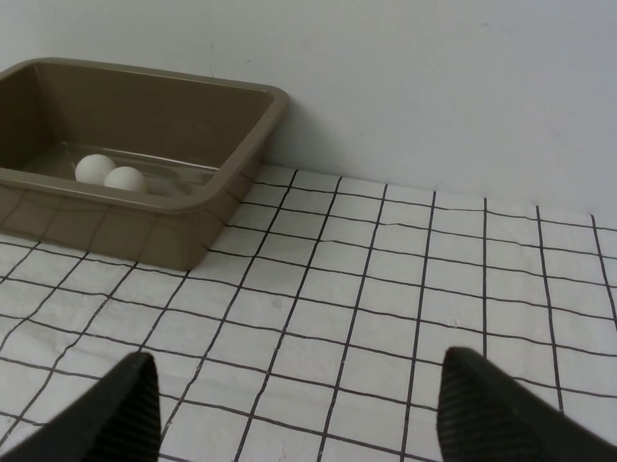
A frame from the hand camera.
Hey, which is nearer the camera, point (20, 409) or point (166, 154)?
a: point (20, 409)
b: point (166, 154)
a
How far does the camera sit from point (274, 378)?
a: 41.4 centimeters
b: 24.0 centimeters
a
What is the depth value of point (436, 86)?
a: 57.1 centimeters
b: 174.1 centimeters
c: 99.7 centimeters
d: 32.7 centimeters
a
Along the viewing direction, how far away is point (475, 246)?
a: 55.9 centimeters
b: 79.5 centimeters
c: 39.3 centimeters
a
How long would a straight line from point (487, 138) to point (436, 86) be?
a: 15.9 centimeters
b: 7.5 centimeters
b
Estimate the distance from the camera to point (487, 138).
a: 87.3 centimeters
b: 129.1 centimeters
c: 59.1 centimeters
c
